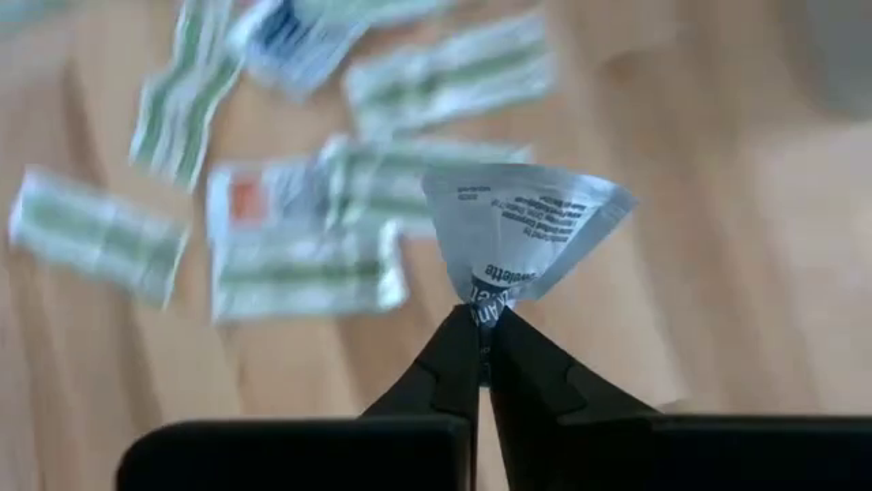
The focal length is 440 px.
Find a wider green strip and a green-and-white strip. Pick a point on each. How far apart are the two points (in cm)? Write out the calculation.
Wider green strip: pixel (286, 273), depth ≈ 19.1 cm
Green-and-white strip: pixel (79, 229), depth ≈ 20.0 cm
Difference in the image plane ≈ 10.0 cm
Depth difference = 20.0 - 19.1 = 0.9 cm
Total distance = √(difference in the image plane² + depth difference²) = √(10.0² + 0.9²) = 10.0 cm
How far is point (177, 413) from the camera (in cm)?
19.3
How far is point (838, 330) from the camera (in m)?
0.171
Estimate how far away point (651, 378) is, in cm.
17.6
